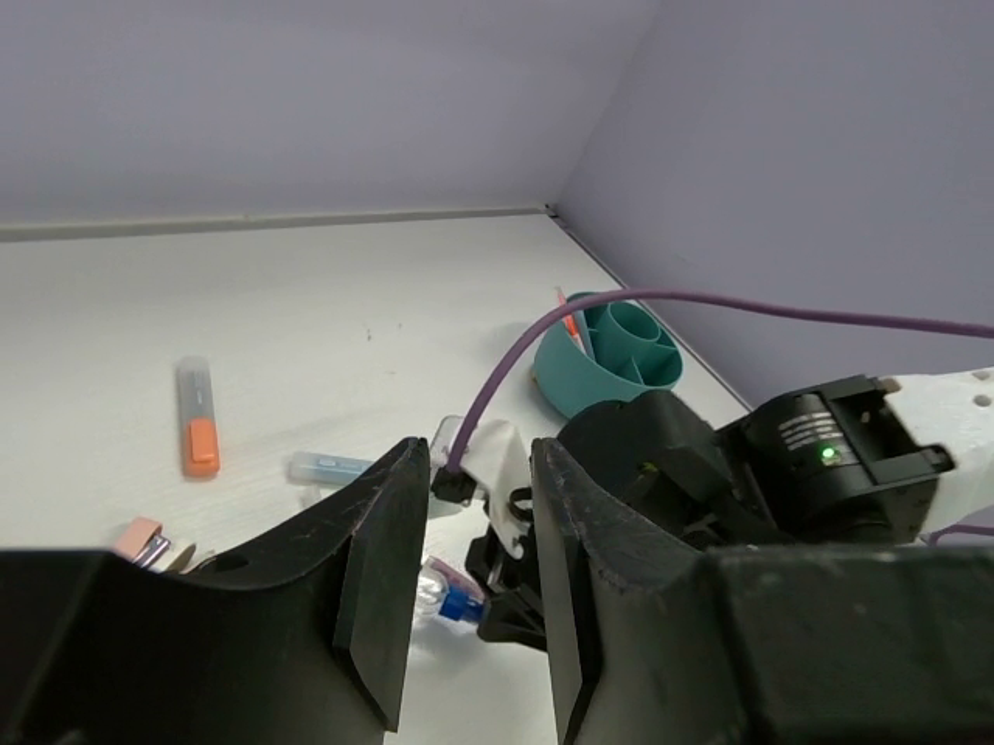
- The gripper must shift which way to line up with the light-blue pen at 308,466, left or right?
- That's left.
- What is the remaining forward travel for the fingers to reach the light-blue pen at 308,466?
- 17 cm ahead.
